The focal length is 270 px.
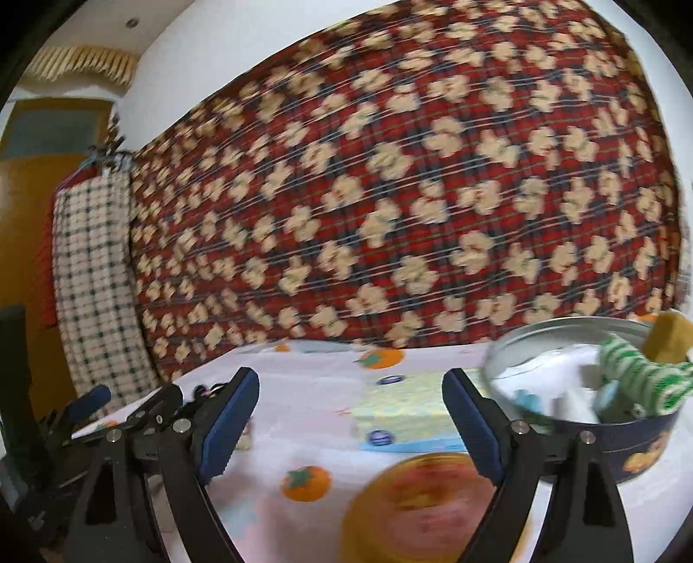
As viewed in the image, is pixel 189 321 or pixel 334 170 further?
pixel 189 321

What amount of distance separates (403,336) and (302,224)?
0.294m

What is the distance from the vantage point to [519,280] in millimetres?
405

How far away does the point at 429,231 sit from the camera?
16.91 inches

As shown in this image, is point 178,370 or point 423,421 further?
point 178,370

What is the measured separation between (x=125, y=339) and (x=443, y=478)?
1097 millimetres

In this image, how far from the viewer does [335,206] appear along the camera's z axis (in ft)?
1.555

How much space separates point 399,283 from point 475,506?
0.396 metres

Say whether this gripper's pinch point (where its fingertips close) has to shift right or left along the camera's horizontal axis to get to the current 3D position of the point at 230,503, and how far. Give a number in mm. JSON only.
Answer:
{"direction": "left", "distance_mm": 113}

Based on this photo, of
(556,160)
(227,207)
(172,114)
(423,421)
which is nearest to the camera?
(423,421)

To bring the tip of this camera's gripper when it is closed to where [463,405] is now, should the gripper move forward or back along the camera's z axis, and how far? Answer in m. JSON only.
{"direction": "back", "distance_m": 0.039}

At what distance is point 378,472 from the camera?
21.1 cm

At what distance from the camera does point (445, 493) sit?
4.75 inches

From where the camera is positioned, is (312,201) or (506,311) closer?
(506,311)

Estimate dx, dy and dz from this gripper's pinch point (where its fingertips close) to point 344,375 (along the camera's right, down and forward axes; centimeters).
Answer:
(-1.0, 9.6, 32.0)

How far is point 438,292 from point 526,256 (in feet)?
0.586

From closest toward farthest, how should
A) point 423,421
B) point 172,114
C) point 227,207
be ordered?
1. point 423,421
2. point 227,207
3. point 172,114

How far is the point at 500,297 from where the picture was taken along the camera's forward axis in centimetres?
42.6

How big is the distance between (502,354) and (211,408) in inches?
13.50

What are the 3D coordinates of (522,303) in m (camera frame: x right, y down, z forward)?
(0.317, 0.009, 0.415)

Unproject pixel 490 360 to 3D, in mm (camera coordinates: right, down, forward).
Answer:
(170, 75, 283)

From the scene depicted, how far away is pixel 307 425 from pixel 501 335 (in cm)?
38.0

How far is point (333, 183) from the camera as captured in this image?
463 mm

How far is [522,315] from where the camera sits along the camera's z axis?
1.380 feet

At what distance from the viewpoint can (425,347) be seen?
0.501 meters

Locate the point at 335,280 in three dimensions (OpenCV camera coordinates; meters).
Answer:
(-0.026, -0.034, 0.512)

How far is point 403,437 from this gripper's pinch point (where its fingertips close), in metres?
0.144
